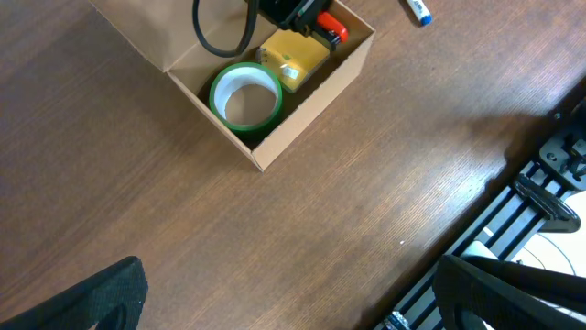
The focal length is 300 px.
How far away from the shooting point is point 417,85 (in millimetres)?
414

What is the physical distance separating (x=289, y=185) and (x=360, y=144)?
0.11 meters

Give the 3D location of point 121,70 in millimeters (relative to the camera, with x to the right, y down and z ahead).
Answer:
(-252, -139, 430)

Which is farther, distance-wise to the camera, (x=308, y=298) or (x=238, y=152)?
(x=238, y=152)

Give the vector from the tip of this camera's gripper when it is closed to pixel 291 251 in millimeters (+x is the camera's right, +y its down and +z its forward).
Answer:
(-2, 76, 284)

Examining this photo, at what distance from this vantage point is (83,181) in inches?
15.82

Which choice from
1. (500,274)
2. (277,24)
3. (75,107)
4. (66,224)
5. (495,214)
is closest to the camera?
(277,24)

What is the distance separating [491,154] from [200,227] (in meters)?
0.40

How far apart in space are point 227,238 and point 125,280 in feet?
1.01

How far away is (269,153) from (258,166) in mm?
32

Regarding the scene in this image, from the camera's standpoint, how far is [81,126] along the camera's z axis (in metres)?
0.42

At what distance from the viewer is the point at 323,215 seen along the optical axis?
1.266 feet

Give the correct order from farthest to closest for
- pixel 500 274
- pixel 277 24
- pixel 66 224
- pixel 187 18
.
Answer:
pixel 66 224 > pixel 187 18 > pixel 500 274 > pixel 277 24

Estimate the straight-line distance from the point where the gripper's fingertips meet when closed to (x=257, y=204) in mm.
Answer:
299

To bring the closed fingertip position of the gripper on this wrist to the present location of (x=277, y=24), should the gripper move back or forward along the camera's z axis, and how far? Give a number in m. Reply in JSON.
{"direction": "forward", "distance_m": 0.163}

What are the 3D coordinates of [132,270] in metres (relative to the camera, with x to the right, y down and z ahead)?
(-0.048, 0.031, 0.087)

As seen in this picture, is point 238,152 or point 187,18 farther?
point 238,152

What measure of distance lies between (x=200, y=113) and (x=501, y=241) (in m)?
0.42

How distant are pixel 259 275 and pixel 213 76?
10.33 inches

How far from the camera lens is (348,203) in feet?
1.27

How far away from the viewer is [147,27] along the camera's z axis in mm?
331

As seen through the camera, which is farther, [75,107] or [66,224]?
[75,107]

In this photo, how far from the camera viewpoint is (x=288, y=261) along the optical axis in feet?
1.24

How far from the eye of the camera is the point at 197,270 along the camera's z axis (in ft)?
1.24

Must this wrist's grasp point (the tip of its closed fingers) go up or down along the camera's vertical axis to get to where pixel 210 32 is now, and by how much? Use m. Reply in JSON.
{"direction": "up", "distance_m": 0.181}

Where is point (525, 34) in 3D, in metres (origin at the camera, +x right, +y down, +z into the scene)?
(0.334, -0.189, 0.424)

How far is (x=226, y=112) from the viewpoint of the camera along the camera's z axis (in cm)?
40.2
